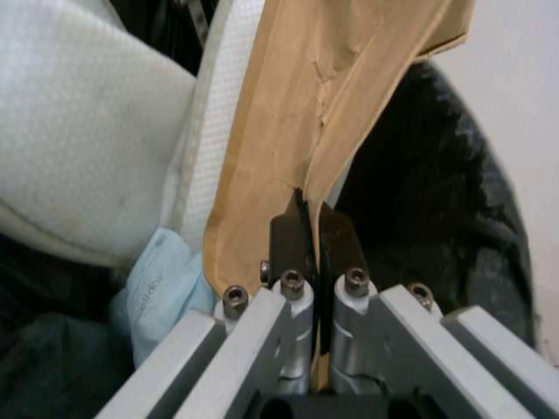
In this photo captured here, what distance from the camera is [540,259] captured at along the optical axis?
1.980 feet

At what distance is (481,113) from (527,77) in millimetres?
92

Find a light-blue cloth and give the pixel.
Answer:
[158, 284]

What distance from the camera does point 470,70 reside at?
2.195 feet

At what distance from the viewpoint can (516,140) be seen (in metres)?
0.613

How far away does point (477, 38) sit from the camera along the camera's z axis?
0.649 m

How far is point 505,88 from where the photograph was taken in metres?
0.617

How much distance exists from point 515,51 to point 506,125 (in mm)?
114

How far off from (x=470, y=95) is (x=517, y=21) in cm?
12.9

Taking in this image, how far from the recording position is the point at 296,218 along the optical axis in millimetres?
123

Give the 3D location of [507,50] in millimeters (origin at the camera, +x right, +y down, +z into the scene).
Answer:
(485, -253, 606)

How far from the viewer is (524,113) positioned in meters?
0.596

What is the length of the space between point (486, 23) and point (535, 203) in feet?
1.028

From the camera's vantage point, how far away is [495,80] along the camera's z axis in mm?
631

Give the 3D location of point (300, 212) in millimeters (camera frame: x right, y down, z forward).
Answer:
(9, 1, 127)
